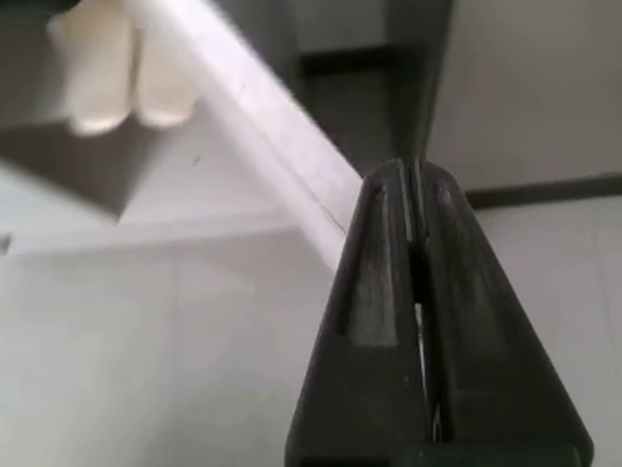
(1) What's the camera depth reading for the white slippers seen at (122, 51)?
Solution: Somewhere near 67.4 centimeters.
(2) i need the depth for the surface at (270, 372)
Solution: The camera is 107.1 centimeters from the surface at (270, 372).
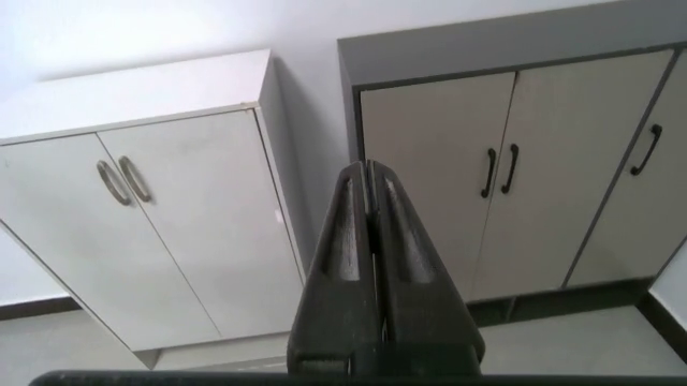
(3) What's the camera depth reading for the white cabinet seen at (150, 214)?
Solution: Somewhere near 73.6 centimeters.
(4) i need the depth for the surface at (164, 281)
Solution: The camera is 87.2 centimeters from the surface at (164, 281).
